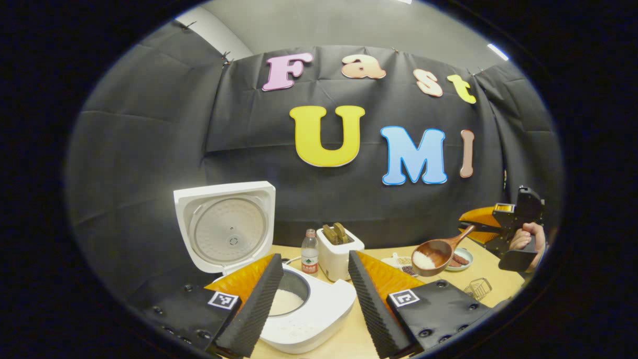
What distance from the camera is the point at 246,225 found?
379 mm

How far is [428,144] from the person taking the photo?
0.712 meters

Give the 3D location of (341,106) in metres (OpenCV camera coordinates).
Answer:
(0.110, -0.407, 0.747)

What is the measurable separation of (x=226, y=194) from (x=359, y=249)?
0.476m

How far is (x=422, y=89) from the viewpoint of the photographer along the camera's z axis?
0.693m

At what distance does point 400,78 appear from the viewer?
703 millimetres

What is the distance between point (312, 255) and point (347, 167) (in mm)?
461

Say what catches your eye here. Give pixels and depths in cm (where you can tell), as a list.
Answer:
- water bottle [309,252]
- wooden spoon [432,255]
- white rice cooker [299,316]
- toaster [337,249]: 53.2 cm

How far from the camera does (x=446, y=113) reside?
2.226ft

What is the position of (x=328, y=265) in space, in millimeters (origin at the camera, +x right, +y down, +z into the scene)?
(40, 367, 549)

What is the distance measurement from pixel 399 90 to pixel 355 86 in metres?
0.249

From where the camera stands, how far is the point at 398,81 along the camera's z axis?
0.706 m

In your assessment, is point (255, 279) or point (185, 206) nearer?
point (255, 279)

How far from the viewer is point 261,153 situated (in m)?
0.779

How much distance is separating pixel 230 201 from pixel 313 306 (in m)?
0.308

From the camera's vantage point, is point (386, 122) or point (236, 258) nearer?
point (236, 258)

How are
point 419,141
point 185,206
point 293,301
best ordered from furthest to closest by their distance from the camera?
point 419,141
point 293,301
point 185,206

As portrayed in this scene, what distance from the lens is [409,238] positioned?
771 millimetres
